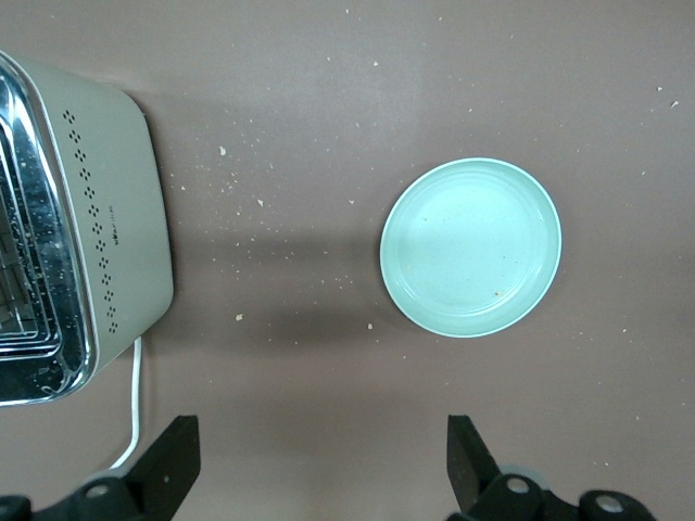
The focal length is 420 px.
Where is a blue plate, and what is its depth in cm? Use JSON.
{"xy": [471, 239], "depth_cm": 47.1}
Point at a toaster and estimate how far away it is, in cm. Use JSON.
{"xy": [85, 257], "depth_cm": 29.3}
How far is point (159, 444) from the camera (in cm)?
12.7
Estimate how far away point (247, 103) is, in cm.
42.9
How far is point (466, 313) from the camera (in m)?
0.489
